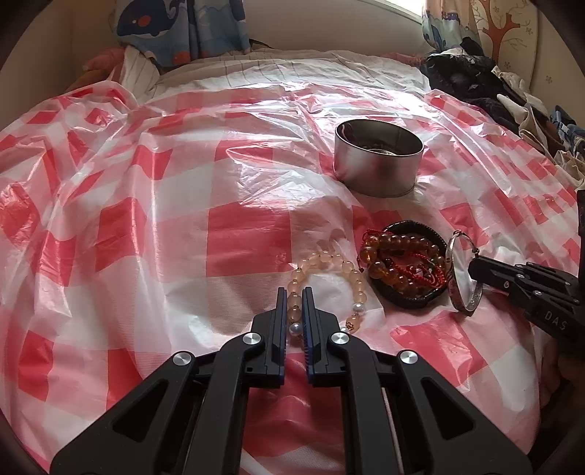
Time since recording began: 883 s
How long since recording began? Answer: 883 seconds
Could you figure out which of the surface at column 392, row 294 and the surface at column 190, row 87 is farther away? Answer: The surface at column 190, row 87.
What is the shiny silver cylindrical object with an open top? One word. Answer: Cup
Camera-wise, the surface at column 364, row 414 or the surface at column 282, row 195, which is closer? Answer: The surface at column 364, row 414.
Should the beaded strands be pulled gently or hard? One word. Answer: Gently
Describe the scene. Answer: A black two-fingered gripper reaches over a bed covered with a rumpled red and white cloth. Beaded jewellery, a dark round item and a shiny metal cup lie on it. Another black gripper is at the right, and dark clothing is piled in the background.
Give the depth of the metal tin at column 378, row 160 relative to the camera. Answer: 0.185 metres.
